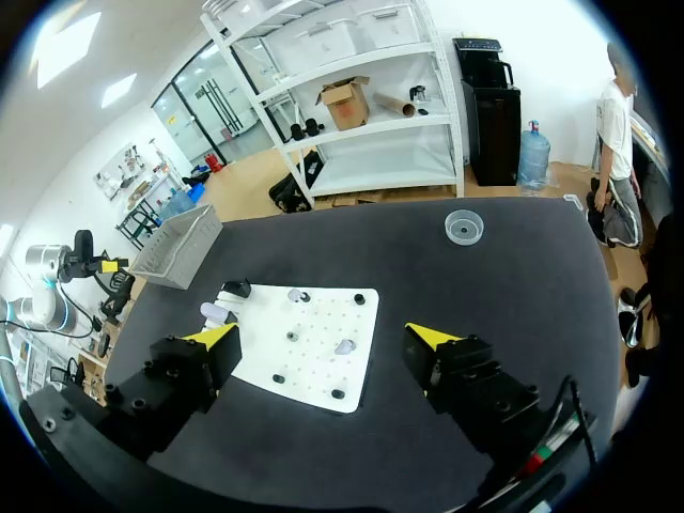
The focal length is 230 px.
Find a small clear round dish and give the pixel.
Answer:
[463,224]

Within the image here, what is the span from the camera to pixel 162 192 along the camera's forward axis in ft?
10.515

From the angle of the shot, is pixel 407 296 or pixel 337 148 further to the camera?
pixel 337 148

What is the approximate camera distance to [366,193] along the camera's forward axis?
1625 millimetres

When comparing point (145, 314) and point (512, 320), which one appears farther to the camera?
point (145, 314)

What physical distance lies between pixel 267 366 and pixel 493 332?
0.940 ft

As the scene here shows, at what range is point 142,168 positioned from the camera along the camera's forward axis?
2.905m

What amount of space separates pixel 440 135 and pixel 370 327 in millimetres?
1764

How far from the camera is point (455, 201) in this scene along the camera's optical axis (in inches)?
13.30

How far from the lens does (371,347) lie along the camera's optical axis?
245 mm

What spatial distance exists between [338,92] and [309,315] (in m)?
1.156

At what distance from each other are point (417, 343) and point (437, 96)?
1.703m

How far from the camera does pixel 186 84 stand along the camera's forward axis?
252.8cm

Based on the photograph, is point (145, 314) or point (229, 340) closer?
point (229, 340)

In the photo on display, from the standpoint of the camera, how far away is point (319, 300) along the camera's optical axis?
0.311 m

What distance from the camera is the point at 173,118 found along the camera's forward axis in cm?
305.2

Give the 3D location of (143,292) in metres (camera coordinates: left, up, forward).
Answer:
(0.634, -0.147, 0.573)

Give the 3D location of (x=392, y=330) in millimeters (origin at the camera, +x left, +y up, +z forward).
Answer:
(-76, -97, 249)
